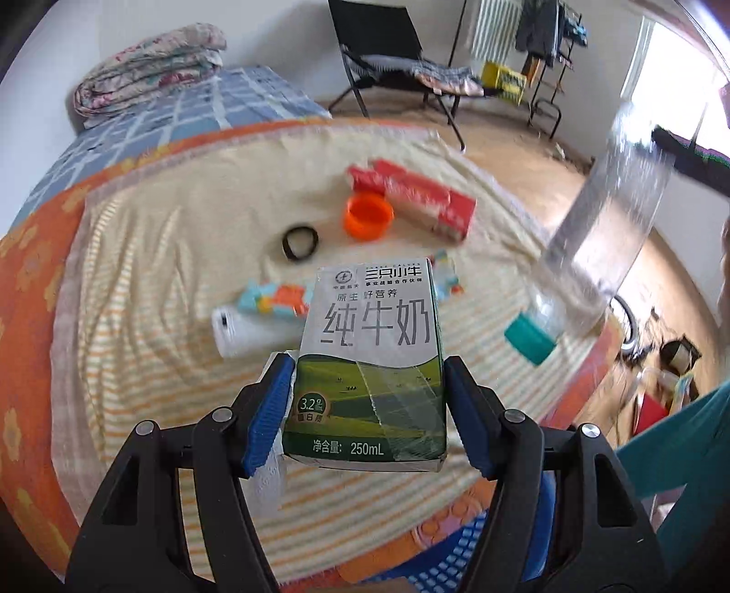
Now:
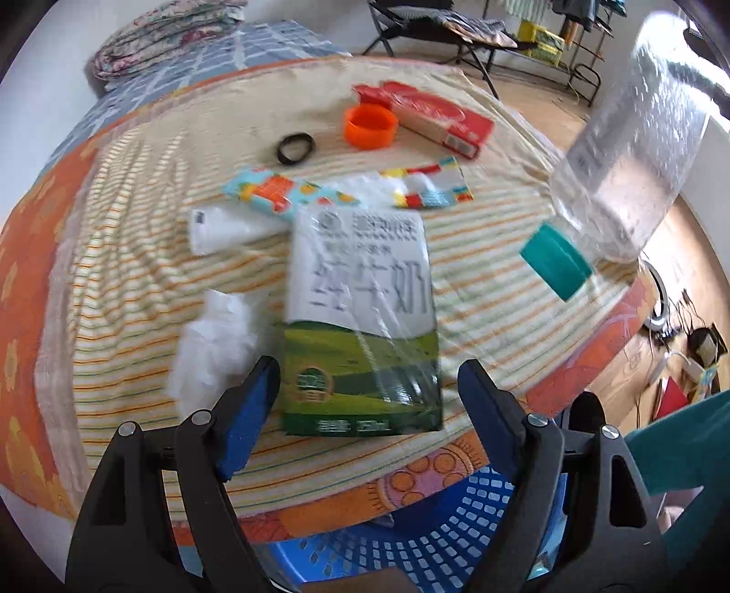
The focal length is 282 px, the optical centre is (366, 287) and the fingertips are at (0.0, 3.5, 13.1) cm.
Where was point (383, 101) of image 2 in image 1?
[378, 189]
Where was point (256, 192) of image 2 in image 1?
[272, 301]
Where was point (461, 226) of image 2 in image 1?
[456, 316]
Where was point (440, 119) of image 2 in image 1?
[430, 205]
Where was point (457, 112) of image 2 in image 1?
[444, 195]
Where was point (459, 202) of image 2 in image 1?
[452, 294]
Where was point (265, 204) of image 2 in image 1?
[284, 311]
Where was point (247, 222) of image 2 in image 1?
[269, 328]
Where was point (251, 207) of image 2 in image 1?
[271, 315]
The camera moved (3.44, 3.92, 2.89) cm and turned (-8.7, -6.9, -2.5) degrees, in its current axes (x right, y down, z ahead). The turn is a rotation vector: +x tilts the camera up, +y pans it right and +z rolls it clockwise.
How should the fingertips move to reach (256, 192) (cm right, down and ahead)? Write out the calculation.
Match in image 1: (272, 301)
Lens distortion: too large to triangulate
Estimated depth ≈ 16.9 cm
Right of the camera ≈ -7.3 cm
Down from the camera ≈ -6.3 cm
From the fingertips = (right, down, depth) − fingertips = (-7.3, -6.3, 16.9) − (0.0, 3.5, 13.1) = (-7.3, -9.8, 3.8) cm
Between the fingers? no
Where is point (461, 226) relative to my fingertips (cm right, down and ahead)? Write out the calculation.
Match in image 1: (456, 316)
Lens distortion: too large to triangulate
Estimated depth ≈ 19.6 cm
Right of the camera ≈ 7.0 cm
Down from the camera ≈ -4.5 cm
From the fingertips = (right, down, depth) − fingertips = (7.0, -4.5, 19.6) − (0.0, 3.5, 13.1) = (7.0, -8.0, 6.5) cm
Between the fingers? no
